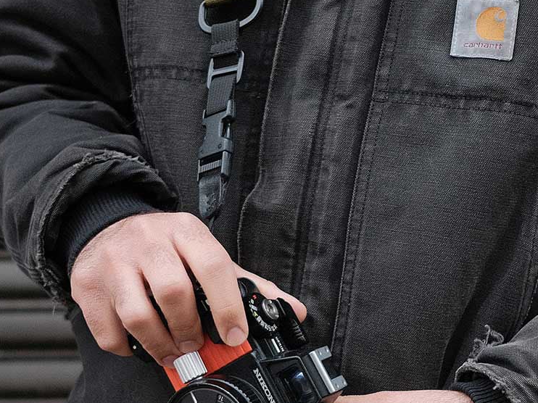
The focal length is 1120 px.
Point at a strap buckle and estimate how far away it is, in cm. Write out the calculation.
Pixel: (217, 140)
Edge pixels: (212, 169), (229, 98)
Span in pixels = √((229 − 212)² + (169 − 98)²) = 73 px
Physical span ≈ 4.6 cm
Depth = focal length × physical span / span in pixels = 1120 × 4.6 / 73 = 70.6 cm
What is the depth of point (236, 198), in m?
0.737
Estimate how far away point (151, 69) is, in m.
0.759
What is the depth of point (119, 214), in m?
0.697
